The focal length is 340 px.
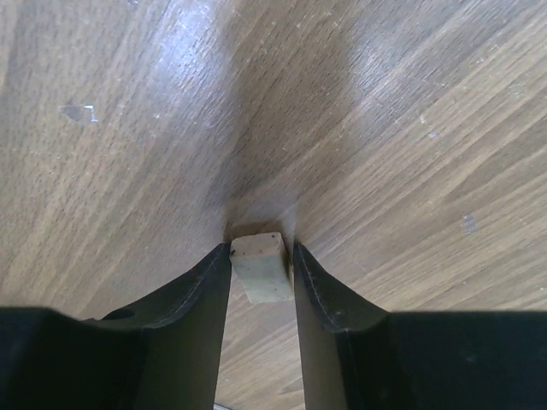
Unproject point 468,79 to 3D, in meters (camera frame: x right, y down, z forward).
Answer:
(0.058, -0.039, 0.100)

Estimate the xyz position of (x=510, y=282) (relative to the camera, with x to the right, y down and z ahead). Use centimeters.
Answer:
(11.1, 3.5, 15.7)

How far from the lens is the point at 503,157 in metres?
0.12

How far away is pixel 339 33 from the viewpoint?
9.4cm

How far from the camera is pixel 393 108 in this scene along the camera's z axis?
10.7 centimetres

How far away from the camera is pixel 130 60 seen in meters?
0.10

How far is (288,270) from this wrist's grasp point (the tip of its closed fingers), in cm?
1.5

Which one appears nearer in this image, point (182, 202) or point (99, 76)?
point (99, 76)

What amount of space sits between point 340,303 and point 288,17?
3.08 inches

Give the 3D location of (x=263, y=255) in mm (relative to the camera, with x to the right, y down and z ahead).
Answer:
(-5, 19, 139)

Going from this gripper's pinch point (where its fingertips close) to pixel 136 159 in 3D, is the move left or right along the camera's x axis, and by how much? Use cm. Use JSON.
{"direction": "left", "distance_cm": 4.6}

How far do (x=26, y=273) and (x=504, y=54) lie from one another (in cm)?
22.7

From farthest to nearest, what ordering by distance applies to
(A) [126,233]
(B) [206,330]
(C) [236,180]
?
1. (A) [126,233]
2. (C) [236,180]
3. (B) [206,330]

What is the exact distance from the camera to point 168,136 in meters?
0.12

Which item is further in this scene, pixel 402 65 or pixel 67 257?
pixel 67 257

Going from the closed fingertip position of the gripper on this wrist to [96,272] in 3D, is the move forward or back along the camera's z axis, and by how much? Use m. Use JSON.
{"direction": "forward", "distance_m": 0.021}

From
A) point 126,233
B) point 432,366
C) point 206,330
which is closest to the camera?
point 432,366

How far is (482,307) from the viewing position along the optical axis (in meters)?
0.17

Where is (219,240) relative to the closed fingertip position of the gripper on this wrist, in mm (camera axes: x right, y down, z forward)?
(-19, -5, 1)

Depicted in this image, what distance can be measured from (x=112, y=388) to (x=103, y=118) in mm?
97

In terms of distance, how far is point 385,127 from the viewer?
0.366 feet

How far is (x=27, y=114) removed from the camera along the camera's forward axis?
0.381 ft

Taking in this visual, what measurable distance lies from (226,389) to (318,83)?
0.24 meters

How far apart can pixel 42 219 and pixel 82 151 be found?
0.05 meters

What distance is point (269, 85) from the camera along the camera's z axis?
0.345 feet

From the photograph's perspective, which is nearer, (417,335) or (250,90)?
(417,335)

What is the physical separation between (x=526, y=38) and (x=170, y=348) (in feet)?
0.39
